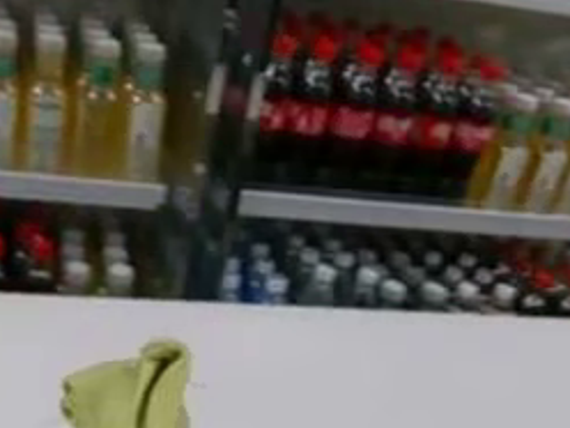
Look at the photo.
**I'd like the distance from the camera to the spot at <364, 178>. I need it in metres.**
1.305

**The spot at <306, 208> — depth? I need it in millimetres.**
1245

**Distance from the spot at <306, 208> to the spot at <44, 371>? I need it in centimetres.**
77.2

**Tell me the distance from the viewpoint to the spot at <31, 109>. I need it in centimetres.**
105.4

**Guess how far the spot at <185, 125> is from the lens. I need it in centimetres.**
109.3

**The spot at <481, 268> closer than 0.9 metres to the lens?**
Nope

